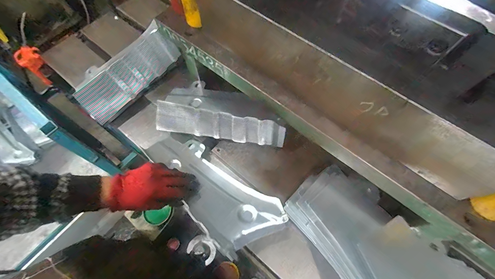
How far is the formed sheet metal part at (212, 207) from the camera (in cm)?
49.1
